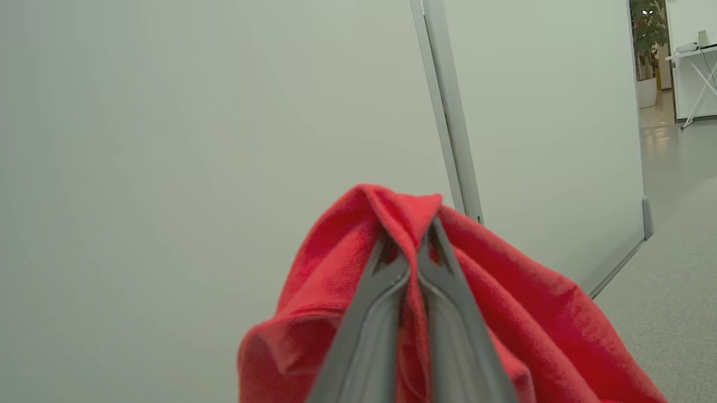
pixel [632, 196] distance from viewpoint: 117.5 centimetres.
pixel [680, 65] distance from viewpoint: 306.6 centimetres.
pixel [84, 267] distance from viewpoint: 42.8 centimetres.
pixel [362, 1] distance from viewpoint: 60.4 centimetres.
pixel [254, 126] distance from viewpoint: 52.2 centimetres.
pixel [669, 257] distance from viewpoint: 64.1 centimetres.
